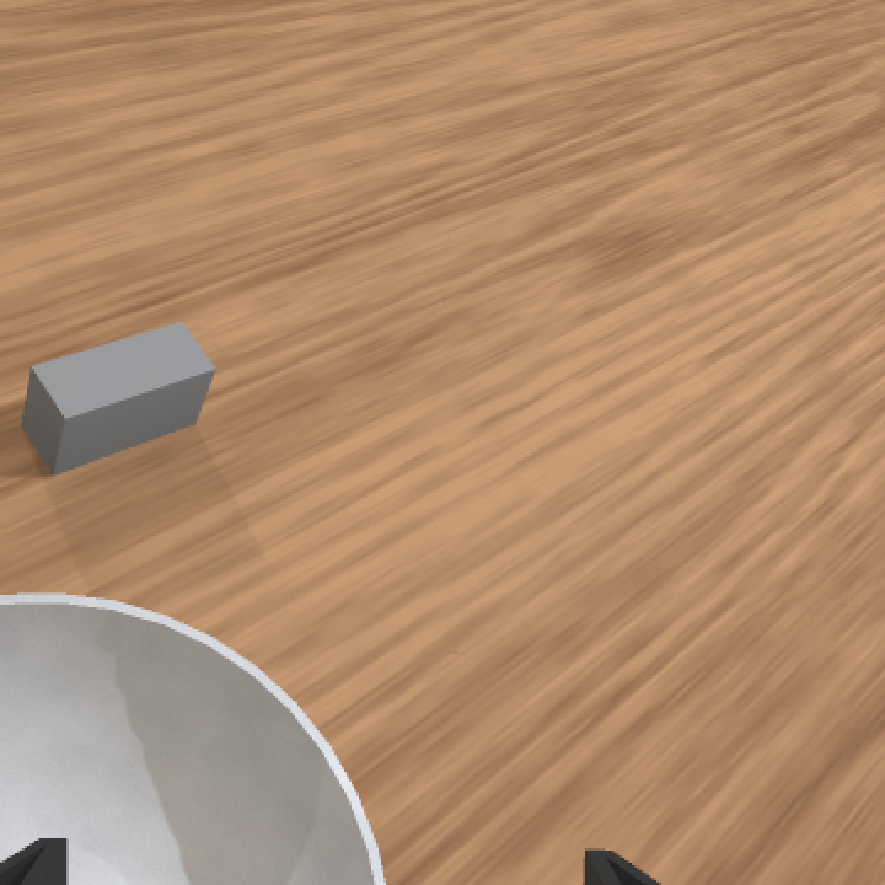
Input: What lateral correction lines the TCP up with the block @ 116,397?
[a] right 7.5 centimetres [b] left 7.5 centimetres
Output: b
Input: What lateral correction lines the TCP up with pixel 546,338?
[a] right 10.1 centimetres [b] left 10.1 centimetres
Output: a
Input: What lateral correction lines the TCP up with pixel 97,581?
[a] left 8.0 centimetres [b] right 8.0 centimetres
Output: a
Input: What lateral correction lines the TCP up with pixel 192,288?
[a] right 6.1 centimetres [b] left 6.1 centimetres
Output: b
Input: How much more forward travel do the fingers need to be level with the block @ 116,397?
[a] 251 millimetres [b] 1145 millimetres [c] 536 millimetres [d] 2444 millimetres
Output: a
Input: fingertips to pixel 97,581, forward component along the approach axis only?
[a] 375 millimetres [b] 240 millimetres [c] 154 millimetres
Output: b
